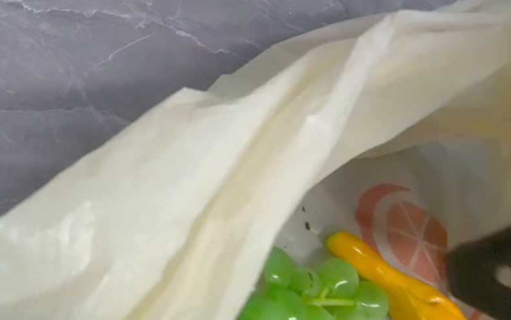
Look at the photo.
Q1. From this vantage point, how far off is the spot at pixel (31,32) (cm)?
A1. 25.4 cm

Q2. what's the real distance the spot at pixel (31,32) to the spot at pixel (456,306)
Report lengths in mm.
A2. 269 mm

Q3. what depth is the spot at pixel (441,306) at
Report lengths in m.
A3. 0.242 m

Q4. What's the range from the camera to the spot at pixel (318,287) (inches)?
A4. 9.0 in

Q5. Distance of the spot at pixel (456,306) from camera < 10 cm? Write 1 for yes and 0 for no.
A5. 0

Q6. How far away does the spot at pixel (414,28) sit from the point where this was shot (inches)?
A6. 5.1 in

